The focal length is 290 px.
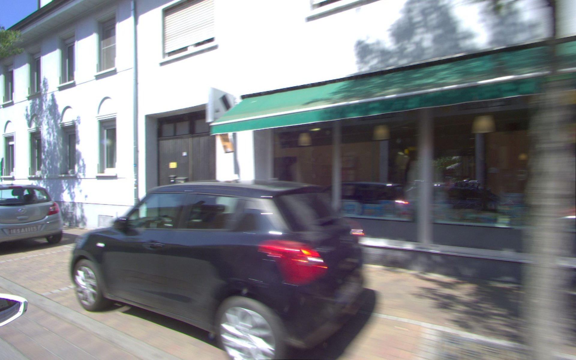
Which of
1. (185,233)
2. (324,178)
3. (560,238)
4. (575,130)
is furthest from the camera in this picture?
(324,178)

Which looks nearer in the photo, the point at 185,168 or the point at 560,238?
the point at 560,238

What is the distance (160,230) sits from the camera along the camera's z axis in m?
3.76

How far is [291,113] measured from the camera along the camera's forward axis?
187 inches

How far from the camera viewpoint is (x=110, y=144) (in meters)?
10.1

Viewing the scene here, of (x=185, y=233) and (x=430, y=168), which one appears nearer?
(x=185, y=233)

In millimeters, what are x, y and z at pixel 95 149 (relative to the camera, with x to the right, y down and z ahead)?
(-6410, -1146, 9801)

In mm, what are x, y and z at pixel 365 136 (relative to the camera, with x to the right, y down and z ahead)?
(2552, -1547, 9730)

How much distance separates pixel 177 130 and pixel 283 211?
704 cm

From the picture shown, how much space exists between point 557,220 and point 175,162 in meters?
8.43

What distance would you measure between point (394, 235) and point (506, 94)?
2.61 m

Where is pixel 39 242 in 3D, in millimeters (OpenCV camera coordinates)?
(-6459, 1423, 7647)

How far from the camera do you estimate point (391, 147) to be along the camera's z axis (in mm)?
11160

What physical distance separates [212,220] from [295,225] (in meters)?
0.93

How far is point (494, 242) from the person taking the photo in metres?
4.33

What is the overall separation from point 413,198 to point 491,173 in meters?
8.33

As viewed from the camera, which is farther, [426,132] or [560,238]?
[426,132]

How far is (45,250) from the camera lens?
269 inches

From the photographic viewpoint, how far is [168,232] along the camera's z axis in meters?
3.87

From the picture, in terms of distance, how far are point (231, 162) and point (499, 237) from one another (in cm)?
524

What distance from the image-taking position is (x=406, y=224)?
5014 millimetres

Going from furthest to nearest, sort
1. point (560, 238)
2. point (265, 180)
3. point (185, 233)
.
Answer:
1. point (265, 180)
2. point (185, 233)
3. point (560, 238)

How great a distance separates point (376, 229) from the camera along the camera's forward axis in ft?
17.0
